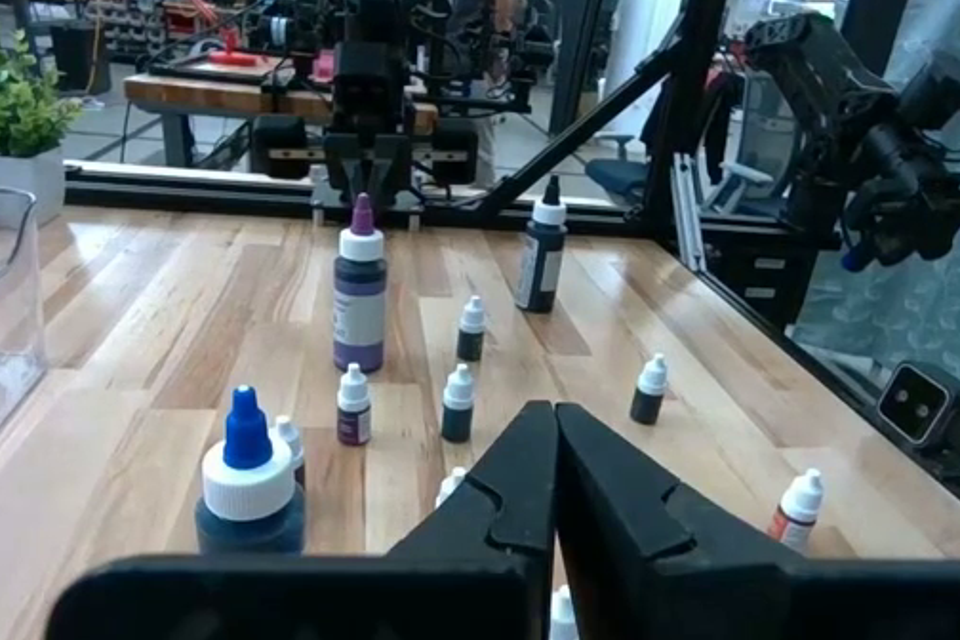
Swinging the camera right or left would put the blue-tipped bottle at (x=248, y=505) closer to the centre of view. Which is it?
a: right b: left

b: left

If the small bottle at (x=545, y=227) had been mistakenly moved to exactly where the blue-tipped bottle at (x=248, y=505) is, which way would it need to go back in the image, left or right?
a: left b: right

b: right

